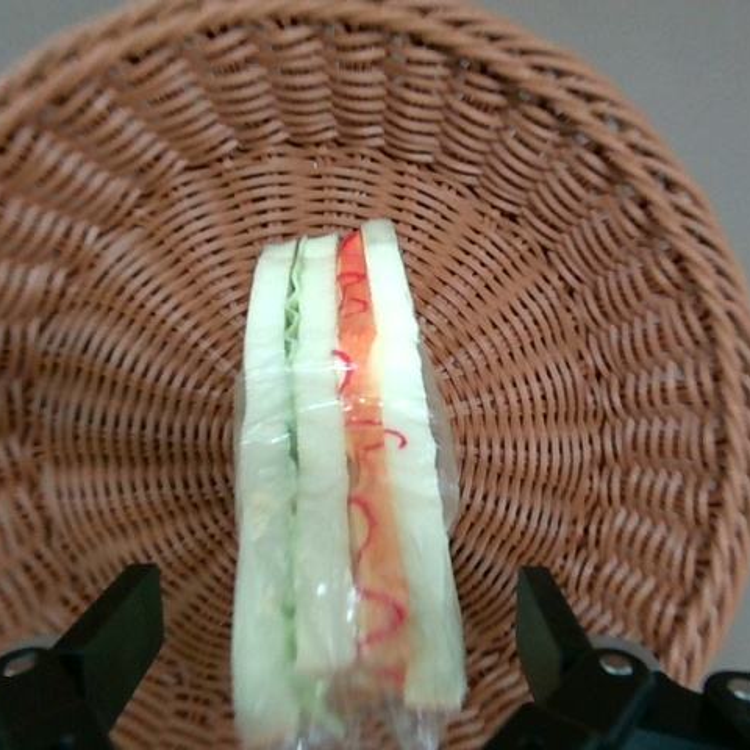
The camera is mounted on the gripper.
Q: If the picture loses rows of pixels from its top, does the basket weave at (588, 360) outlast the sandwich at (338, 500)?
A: no
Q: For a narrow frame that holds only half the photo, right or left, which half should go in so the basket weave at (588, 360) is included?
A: right
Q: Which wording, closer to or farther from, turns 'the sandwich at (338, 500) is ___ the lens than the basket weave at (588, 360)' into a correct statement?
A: closer to
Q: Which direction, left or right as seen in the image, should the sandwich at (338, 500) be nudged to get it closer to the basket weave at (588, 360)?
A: right
